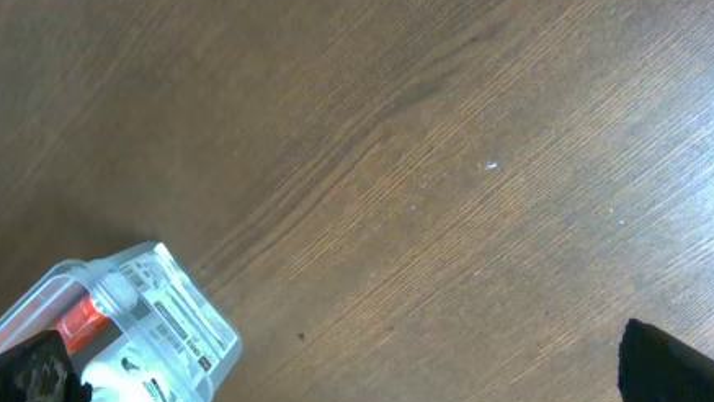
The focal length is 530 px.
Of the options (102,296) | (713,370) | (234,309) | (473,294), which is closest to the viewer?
(713,370)

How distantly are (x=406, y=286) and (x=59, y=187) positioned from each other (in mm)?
282

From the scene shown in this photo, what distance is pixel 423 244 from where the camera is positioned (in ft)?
1.209

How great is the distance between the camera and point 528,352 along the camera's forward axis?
1.221 feet

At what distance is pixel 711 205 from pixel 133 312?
0.356m

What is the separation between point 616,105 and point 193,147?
0.284m

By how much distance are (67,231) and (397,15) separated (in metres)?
0.307

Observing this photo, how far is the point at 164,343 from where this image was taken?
12.67 inches

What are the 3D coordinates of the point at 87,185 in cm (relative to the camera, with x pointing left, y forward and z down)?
(21.2, 40.3, -1.2)

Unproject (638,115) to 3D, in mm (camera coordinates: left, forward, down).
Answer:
(-170, 329, -53)

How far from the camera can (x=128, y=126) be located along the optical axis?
1.270ft

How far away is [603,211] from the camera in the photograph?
0.345 meters

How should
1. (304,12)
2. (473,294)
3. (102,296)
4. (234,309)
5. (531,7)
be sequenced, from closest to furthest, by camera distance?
(102,296)
(531,7)
(304,12)
(473,294)
(234,309)

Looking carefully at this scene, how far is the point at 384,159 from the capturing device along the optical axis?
1.182 ft

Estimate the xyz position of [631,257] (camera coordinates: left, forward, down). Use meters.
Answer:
(-0.173, 0.348, 0.035)

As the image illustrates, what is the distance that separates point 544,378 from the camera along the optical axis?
374mm

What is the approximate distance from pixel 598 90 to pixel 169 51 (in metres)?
0.289

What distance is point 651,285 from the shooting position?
35.0 cm

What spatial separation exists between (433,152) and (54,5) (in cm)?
30.3

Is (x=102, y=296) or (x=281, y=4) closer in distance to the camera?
(x=102, y=296)

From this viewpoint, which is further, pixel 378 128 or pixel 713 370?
pixel 378 128

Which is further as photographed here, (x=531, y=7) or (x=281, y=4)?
(x=281, y=4)

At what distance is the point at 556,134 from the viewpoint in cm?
33.9
